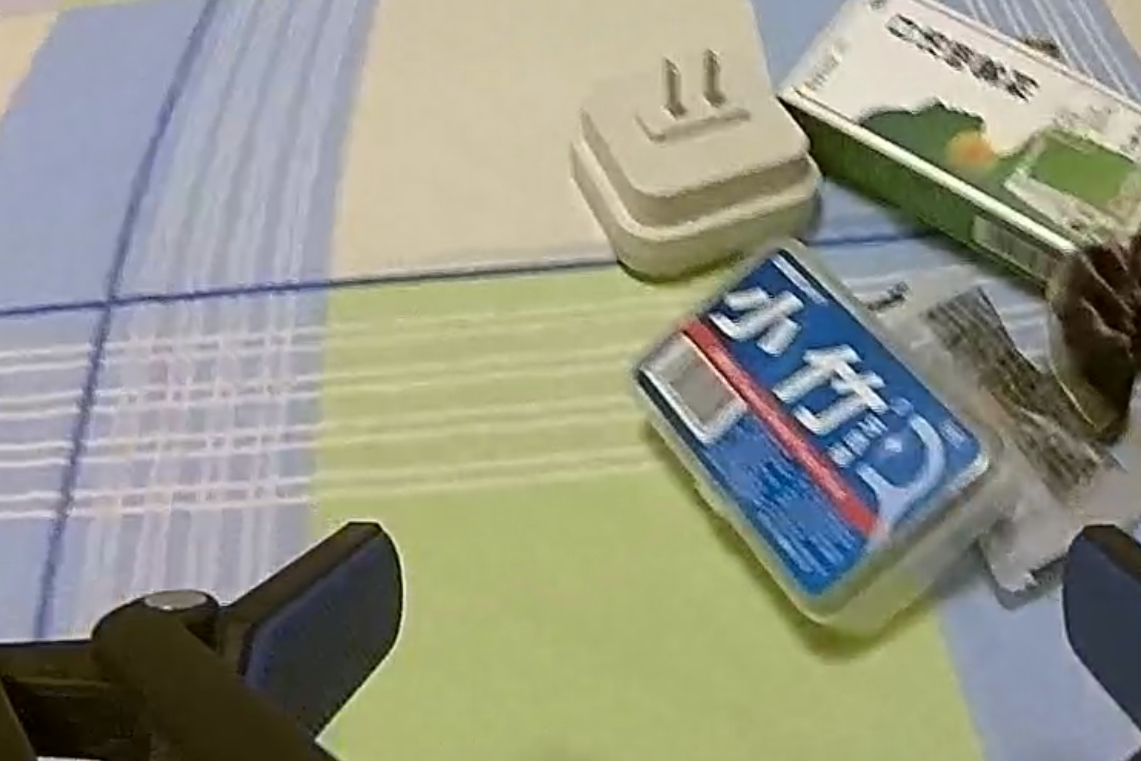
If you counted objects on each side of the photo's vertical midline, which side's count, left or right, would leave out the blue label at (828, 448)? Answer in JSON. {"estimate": "left"}
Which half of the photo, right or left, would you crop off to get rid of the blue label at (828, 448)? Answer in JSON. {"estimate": "right"}
